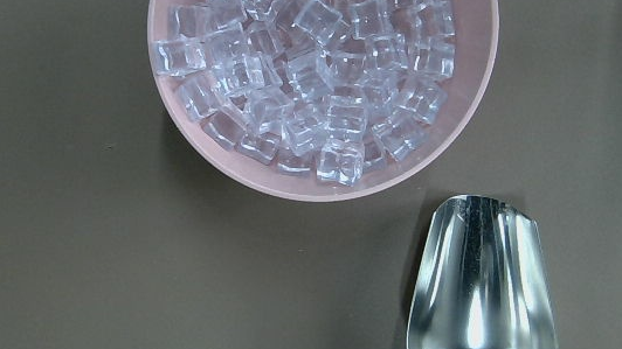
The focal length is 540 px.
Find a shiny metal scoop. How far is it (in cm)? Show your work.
Pixel: (481, 329)
Endpoints: (408, 323), (549, 300)
Size in the image = √((549 - 408)² + (323 - 300)²) = 143 px
Real size ≈ 9.6 cm
Distance = focal length · real size / size in the image = 540 · 9.6 / 143 = 36.3 cm
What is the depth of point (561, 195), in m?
0.39
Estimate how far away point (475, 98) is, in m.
0.30
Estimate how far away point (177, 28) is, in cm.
32.9
